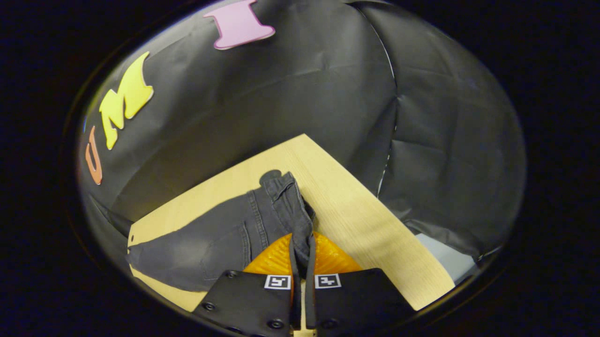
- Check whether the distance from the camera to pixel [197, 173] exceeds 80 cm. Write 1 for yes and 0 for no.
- 0
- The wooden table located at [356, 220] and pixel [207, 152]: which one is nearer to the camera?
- The wooden table located at [356, 220]
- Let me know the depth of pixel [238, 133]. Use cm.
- Around 39.4 cm
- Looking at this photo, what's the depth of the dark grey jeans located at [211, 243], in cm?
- Around 21.0 cm
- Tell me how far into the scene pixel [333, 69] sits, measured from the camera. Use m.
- Around 0.340 m
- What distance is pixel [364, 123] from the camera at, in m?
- Around 0.453 m
